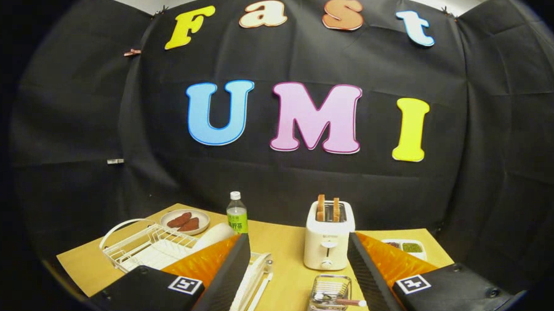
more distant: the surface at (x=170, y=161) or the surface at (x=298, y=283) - The surface at (x=170, y=161)
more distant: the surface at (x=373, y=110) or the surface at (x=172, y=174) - The surface at (x=172, y=174)
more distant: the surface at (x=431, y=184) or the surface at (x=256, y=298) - The surface at (x=431, y=184)
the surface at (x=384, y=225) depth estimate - 0.759 m
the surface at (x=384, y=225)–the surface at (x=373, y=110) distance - 0.582 m
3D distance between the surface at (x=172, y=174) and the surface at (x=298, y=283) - 0.829 m
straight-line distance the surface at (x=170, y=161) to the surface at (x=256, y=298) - 0.821 m
